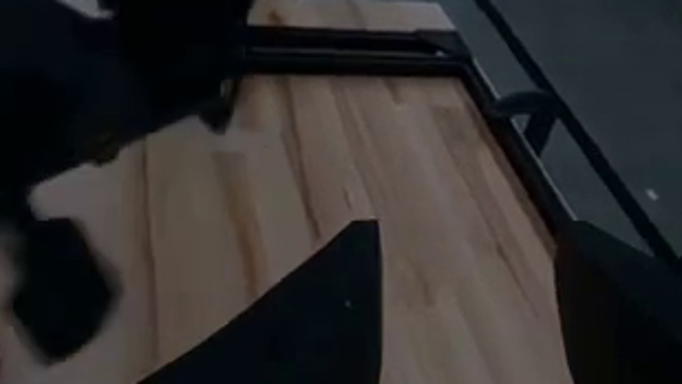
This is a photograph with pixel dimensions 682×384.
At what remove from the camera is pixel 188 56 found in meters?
0.33

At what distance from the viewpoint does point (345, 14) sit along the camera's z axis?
3.096 ft

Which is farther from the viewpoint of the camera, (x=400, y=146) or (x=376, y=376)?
(x=400, y=146)

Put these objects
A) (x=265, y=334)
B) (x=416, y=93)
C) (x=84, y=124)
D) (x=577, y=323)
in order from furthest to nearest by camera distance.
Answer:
(x=416, y=93) → (x=84, y=124) → (x=577, y=323) → (x=265, y=334)

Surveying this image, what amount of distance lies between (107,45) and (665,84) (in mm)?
2820

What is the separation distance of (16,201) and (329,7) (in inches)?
27.84

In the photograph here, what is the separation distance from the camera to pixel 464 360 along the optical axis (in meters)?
0.60

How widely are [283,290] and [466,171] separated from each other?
28.05 inches

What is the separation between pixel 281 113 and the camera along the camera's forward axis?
78.6 centimetres

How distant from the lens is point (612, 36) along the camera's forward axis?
9.707 ft

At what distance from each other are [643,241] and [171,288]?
1.76 metres

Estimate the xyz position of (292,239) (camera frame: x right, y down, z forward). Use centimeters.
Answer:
(-4.2, 4.2, 66.1)

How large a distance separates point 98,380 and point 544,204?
0.46 metres

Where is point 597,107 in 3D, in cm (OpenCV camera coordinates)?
(93.0, -30.6, 252.0)

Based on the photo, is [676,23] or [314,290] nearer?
[314,290]

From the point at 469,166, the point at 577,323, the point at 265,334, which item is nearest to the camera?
the point at 265,334

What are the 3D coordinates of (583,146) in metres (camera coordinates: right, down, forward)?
(0.809, -0.149, 2.324)

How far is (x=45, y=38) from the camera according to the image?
0.29m

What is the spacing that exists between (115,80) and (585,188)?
2046 millimetres

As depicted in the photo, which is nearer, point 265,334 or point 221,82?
point 265,334

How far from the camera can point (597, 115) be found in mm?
2483

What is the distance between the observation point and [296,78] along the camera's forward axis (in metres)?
0.84

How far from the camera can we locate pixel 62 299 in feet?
1.00
